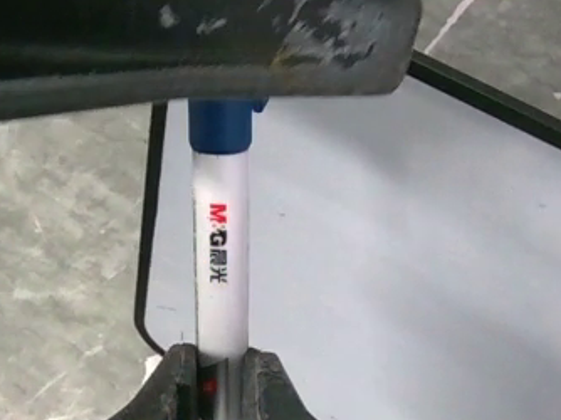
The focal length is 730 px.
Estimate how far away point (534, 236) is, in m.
0.212
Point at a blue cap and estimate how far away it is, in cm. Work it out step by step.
Position in the image: (220, 120)
Opposite edges: (188, 127), (251, 127)
Apparent span = 251 − 188 = 63 px
Physical span ≈ 1.1 cm
Distance from the camera = focal length × physical span ÷ apparent span = 730 × 1.1 ÷ 63 = 12.7 cm
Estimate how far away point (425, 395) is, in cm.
29.2
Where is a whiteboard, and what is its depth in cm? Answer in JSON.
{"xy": [513, 318], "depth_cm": 24.1}
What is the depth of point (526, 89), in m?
0.385
